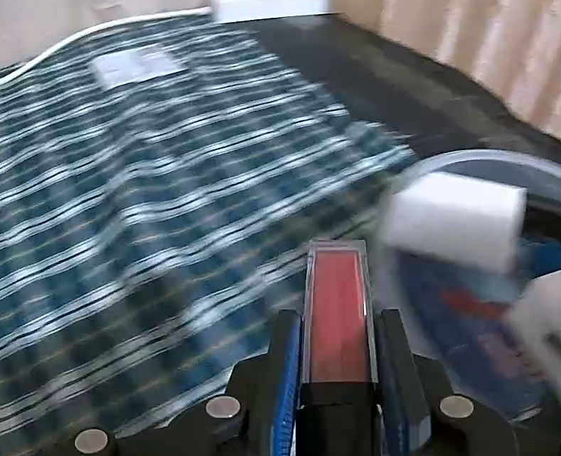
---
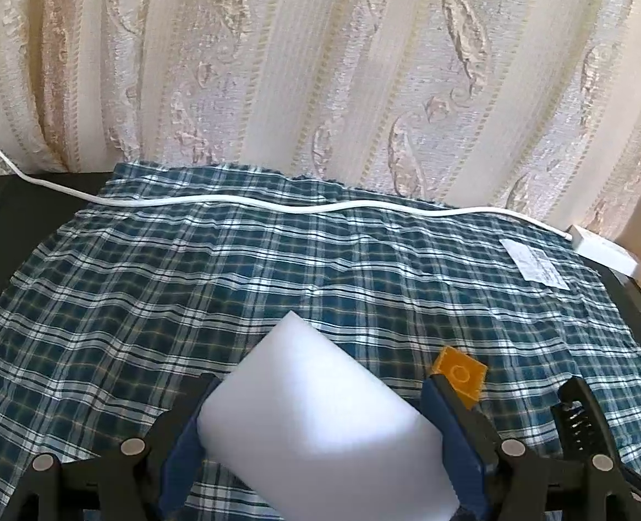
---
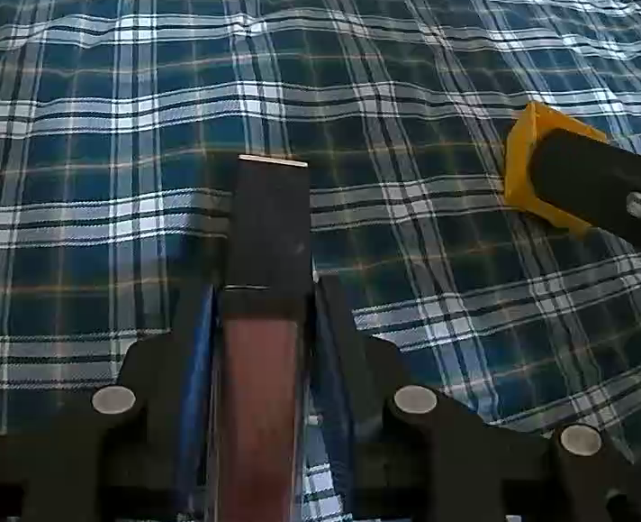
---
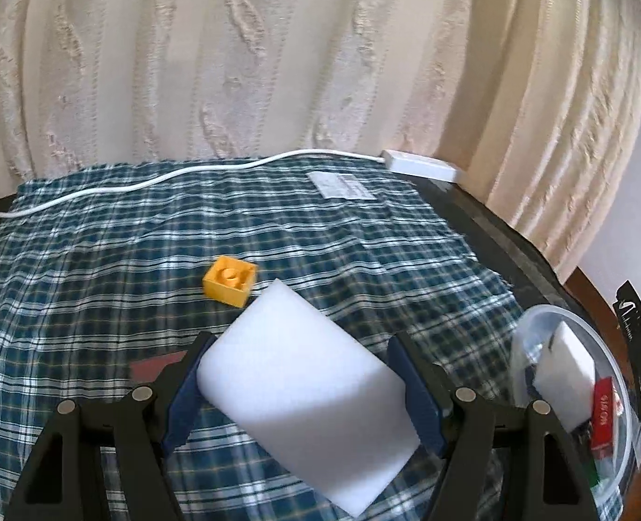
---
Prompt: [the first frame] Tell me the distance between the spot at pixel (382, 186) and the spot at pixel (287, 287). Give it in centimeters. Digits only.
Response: 10.7

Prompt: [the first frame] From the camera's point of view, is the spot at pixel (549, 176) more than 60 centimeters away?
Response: no

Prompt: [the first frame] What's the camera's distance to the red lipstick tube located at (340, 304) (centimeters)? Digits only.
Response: 12.1

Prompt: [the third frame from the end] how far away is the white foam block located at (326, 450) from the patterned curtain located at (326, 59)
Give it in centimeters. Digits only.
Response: 31.8

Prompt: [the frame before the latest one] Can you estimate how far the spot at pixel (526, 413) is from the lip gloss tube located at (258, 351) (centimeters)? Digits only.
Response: 7.8

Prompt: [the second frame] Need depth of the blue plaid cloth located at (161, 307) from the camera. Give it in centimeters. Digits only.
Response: 21.3

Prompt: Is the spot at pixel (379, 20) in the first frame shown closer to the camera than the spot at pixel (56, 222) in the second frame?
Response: no

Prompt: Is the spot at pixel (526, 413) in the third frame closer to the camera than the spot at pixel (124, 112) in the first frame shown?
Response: yes

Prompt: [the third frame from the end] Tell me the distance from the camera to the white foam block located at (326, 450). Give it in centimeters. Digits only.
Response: 8.5

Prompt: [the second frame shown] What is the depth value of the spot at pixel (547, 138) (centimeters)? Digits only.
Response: 32.3

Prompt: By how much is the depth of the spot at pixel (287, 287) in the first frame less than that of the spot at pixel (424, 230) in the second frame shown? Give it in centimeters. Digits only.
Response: 12.0

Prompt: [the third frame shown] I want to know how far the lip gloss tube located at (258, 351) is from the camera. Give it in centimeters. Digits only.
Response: 10.9

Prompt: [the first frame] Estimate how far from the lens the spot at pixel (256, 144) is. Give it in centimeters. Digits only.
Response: 31.8

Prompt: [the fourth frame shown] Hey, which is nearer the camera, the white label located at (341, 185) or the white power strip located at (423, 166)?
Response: white label

